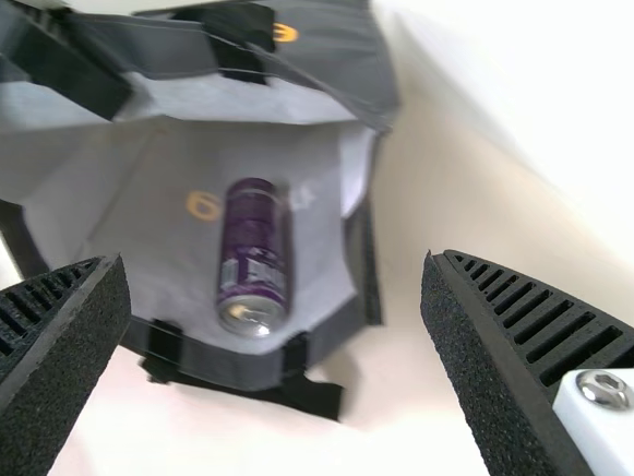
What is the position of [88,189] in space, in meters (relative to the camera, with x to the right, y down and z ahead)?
(-0.183, -0.039, 0.338)

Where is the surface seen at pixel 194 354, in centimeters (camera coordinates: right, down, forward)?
(-9.4, 8.9, 32.7)

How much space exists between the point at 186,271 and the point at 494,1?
1.243ft

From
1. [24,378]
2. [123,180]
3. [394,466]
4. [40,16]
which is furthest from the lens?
[123,180]

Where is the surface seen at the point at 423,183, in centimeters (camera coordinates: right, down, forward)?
(11.9, -6.0, 48.0)

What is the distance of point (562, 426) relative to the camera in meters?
0.062

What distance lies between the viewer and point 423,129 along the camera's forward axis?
0.528 metres

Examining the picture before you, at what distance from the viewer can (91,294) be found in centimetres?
9.3

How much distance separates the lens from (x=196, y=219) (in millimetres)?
428

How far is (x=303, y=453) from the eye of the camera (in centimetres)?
33.8

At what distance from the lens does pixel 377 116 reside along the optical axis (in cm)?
20.5

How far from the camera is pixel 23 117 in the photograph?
0.810 feet

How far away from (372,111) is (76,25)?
0.166m

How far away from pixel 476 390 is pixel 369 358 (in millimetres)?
304

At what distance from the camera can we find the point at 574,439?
0.060 metres

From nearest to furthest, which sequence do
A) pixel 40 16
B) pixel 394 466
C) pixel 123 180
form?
pixel 40 16, pixel 394 466, pixel 123 180

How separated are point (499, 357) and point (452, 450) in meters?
0.300

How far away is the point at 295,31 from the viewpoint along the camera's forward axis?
1.205ft

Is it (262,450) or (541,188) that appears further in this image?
(541,188)

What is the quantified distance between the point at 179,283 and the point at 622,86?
39.6 cm

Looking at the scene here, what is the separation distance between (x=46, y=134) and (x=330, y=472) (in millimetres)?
325

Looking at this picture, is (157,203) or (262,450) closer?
(262,450)

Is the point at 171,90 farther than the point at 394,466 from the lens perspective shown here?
No
